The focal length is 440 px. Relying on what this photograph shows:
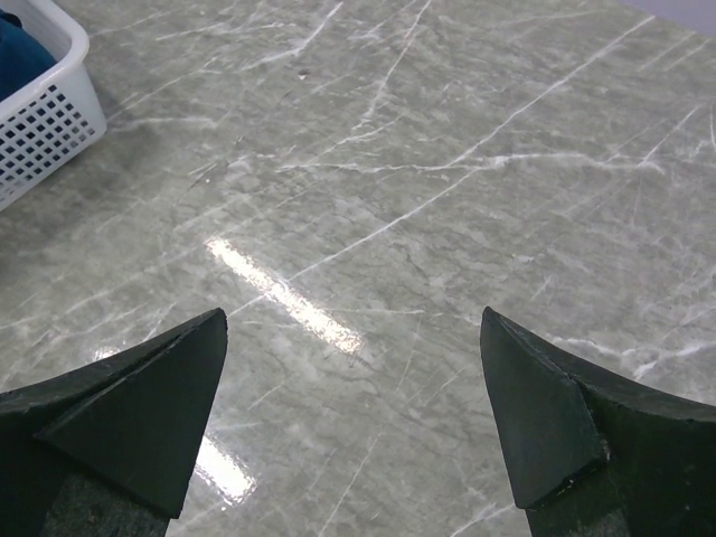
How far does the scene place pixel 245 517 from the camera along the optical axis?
0.309 meters

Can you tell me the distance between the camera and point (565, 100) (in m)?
0.445

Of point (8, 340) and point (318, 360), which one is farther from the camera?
point (8, 340)

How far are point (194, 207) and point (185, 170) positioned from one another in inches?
1.85

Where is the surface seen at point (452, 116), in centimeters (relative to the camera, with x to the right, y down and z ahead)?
(8.7, -15.2, 44.5)

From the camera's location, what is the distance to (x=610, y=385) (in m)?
0.084

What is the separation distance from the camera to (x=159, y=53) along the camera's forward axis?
512 millimetres

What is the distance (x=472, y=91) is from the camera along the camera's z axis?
458mm

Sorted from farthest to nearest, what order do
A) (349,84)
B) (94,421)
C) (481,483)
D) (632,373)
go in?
(349,84), (632,373), (481,483), (94,421)

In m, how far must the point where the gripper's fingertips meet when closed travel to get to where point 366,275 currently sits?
0.231

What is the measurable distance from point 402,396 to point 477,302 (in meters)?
0.099

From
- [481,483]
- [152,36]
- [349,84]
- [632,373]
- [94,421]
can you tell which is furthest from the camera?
[152,36]

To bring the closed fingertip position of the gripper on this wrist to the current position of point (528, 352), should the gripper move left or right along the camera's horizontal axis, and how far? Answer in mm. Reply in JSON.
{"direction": "right", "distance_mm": 44}

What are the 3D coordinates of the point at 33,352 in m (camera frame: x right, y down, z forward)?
(-0.285, 0.074, 0.370)

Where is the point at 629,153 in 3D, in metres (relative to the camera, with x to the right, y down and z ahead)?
(0.250, -0.107, 0.414)

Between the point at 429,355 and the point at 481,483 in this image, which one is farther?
the point at 429,355

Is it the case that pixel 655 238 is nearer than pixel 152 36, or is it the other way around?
pixel 655 238

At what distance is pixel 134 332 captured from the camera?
1.219ft

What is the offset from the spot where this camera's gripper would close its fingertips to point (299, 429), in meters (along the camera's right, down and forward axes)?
(-0.046, 0.105, 0.182)

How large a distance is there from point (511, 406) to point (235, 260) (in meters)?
0.321

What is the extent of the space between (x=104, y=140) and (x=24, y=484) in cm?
48.9

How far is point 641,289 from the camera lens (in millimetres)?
359

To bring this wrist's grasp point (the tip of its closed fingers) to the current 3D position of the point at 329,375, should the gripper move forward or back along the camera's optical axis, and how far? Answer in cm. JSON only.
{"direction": "forward", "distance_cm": 19.7}

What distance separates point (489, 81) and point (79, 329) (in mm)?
461

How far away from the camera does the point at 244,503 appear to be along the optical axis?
313mm

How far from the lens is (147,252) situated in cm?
40.3

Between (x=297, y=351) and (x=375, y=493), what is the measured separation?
0.396ft
